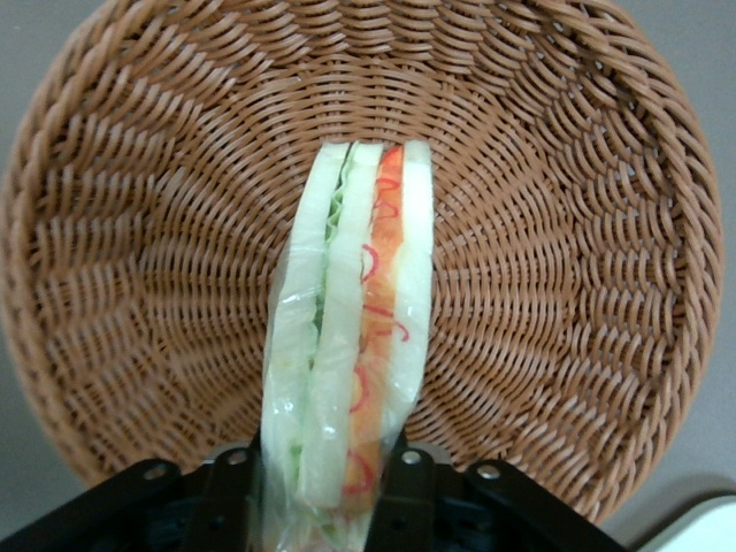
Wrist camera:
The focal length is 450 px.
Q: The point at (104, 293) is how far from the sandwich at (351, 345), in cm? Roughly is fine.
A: 14 cm.
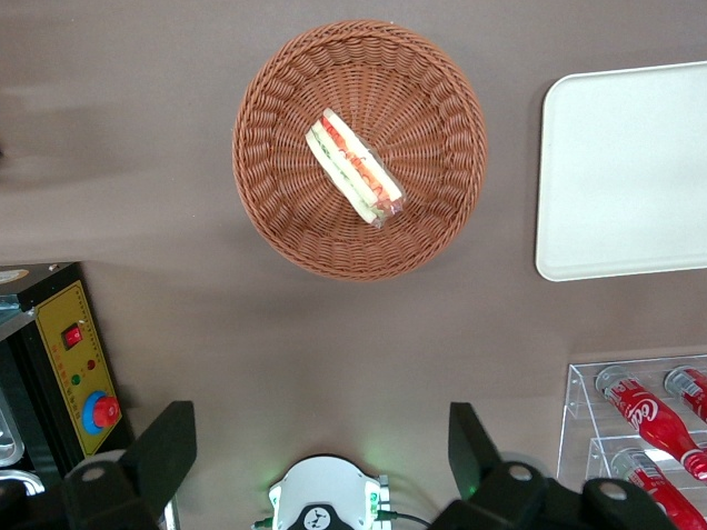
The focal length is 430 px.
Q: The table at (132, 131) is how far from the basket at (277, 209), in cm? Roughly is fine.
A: 20 cm.
